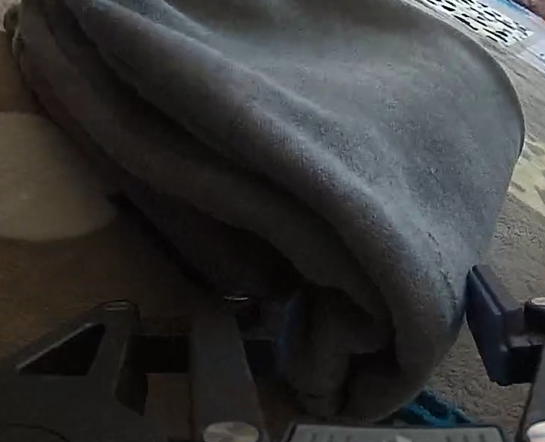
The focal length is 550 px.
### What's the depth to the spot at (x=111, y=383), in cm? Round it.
7 cm

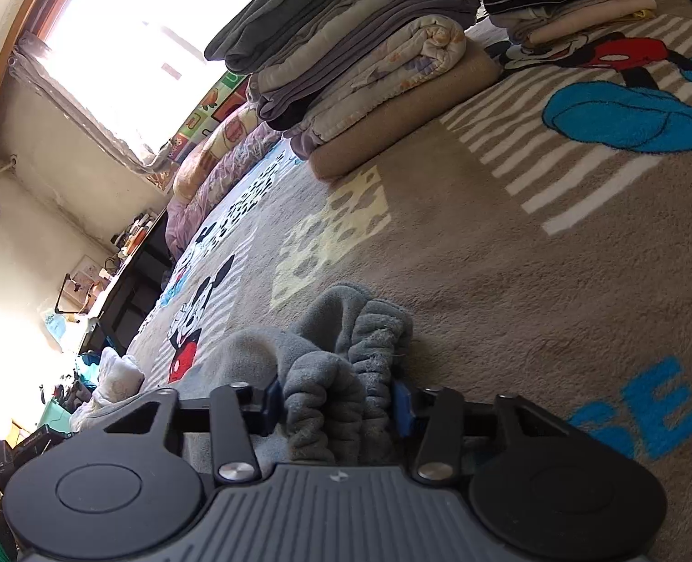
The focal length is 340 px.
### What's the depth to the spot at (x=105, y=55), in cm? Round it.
120 cm

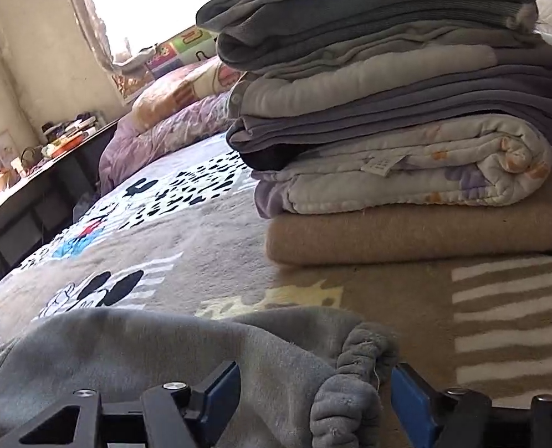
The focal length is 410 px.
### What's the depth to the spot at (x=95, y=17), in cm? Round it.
149 cm

